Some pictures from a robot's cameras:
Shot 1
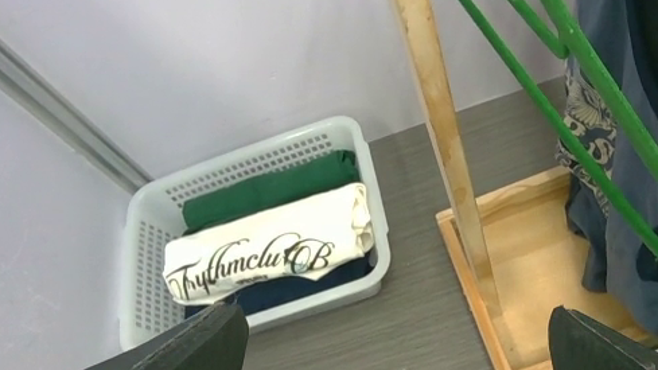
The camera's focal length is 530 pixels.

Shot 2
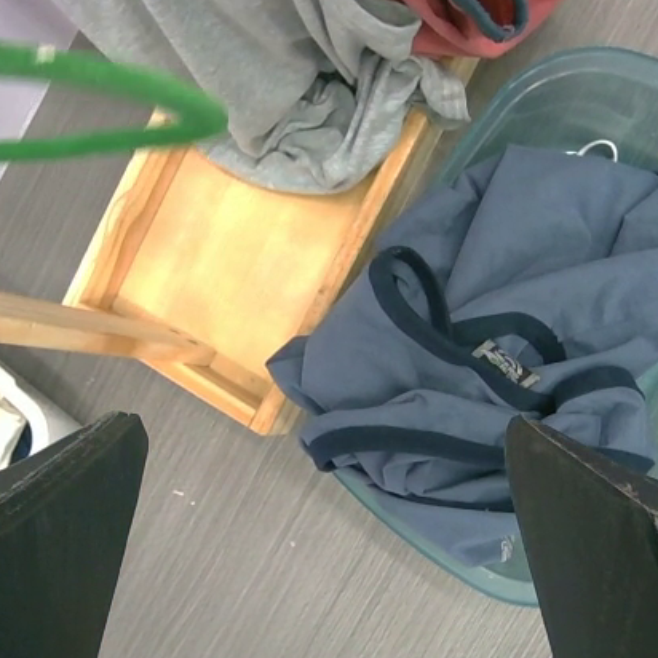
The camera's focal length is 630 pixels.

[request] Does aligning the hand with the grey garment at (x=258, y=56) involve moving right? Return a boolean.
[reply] False
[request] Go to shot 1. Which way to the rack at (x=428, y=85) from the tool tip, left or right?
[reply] Right.
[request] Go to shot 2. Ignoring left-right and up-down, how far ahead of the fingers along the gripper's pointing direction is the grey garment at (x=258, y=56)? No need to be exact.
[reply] 34cm forward.
